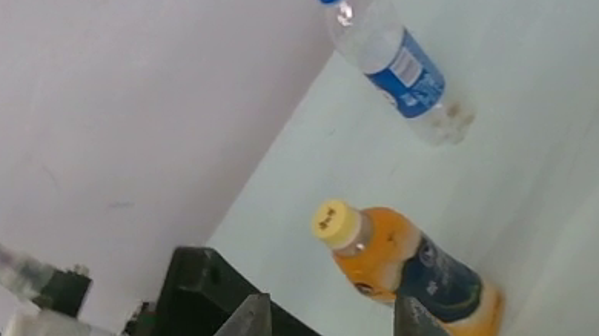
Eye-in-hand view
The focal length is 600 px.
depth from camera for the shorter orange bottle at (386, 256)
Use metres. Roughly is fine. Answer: 0.41 metres.
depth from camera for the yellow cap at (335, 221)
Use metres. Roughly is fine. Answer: 0.39 metres.
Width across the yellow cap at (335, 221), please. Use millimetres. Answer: 31 millimetres.
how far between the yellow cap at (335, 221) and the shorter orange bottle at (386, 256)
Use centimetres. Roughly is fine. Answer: 5 centimetres.
